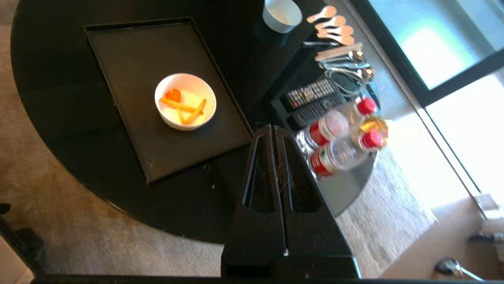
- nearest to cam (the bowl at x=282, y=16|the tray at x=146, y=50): tray
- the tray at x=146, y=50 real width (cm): 24.6
